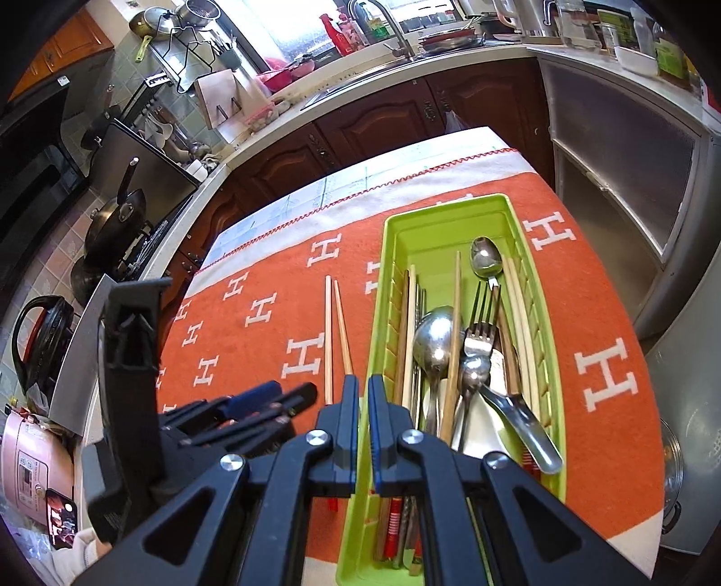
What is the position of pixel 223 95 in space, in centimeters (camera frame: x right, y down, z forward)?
(-56.8, -88.6, 77.1)

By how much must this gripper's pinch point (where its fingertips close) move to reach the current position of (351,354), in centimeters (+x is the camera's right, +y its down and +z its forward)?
(-1.0, 0.3, 11.6)

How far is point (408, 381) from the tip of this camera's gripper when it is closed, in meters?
0.073

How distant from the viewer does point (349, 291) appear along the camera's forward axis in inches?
11.36

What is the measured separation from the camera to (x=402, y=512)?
5.60 inches

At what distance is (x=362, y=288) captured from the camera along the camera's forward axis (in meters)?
0.284

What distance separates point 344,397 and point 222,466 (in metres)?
0.053

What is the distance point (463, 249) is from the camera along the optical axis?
0.819 feet

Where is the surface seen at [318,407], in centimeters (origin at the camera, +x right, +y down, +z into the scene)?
(-3.8, 8.5, 22.8)

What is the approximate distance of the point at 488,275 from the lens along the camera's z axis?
8.50 inches

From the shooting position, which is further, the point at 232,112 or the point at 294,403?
the point at 232,112

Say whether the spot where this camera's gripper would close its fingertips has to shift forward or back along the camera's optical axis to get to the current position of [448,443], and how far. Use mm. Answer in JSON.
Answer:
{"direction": "forward", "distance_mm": 20}

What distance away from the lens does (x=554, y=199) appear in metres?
0.232

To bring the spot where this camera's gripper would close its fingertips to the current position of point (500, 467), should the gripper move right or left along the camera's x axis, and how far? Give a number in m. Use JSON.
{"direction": "right", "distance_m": 0.038}

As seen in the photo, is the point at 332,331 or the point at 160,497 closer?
the point at 160,497

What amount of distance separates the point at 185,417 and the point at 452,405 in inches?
7.11

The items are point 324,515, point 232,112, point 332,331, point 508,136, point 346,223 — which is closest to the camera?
point 324,515

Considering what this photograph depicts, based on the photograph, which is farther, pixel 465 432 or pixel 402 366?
pixel 402 366

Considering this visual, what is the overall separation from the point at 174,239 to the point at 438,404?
705 mm

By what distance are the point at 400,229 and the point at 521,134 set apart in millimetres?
813

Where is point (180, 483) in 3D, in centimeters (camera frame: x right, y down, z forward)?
(-7.4, 7.0, 7.7)

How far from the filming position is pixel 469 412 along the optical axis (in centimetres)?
15.9

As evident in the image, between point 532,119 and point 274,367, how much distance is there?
100.2 centimetres

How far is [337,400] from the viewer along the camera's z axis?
225mm

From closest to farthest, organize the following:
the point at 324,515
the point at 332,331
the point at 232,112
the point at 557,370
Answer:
the point at 557,370
the point at 324,515
the point at 332,331
the point at 232,112

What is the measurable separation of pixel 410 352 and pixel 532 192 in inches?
9.22

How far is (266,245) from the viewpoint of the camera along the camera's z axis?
17.37 inches
